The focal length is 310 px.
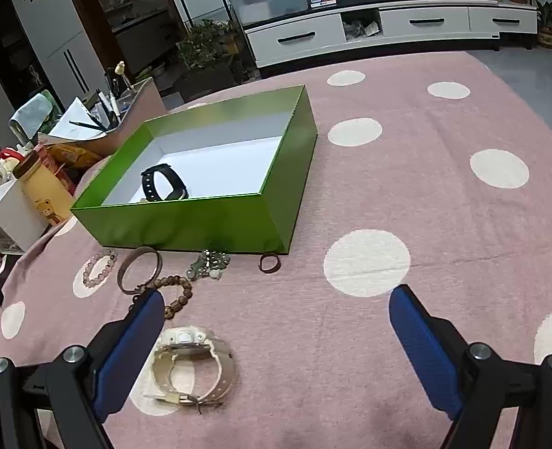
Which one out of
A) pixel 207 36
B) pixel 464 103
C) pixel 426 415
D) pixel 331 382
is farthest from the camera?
pixel 207 36

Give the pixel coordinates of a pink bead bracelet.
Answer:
[99, 267]

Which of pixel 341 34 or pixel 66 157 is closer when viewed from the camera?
pixel 66 157

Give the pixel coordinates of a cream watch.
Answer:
(190, 361)

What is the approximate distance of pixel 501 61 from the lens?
1.288 m

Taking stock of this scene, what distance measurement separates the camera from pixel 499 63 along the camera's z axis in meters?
1.270

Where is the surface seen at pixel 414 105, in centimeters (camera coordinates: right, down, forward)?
(20.1, -16.9, 38.4)

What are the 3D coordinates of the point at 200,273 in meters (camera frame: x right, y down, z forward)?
(-0.072, 0.047, 0.285)

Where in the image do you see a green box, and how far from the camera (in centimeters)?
[204, 222], 26.6 centimeters

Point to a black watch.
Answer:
(163, 185)

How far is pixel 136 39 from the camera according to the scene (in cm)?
270.1

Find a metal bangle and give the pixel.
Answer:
(141, 262)

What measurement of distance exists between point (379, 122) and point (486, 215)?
0.665 feet

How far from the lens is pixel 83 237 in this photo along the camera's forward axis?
40.9 centimetres

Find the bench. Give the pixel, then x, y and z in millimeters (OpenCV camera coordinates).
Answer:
(457, 192), at (178, -29, 260)

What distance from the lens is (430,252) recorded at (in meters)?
0.229

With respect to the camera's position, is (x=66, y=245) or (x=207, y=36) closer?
(x=66, y=245)

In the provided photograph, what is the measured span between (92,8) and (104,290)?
2901 mm

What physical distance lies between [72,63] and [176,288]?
303.4 centimetres

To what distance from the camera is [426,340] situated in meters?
0.079

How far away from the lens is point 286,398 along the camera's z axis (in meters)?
0.187

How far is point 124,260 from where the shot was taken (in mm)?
329

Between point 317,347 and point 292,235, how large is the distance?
4.49 inches
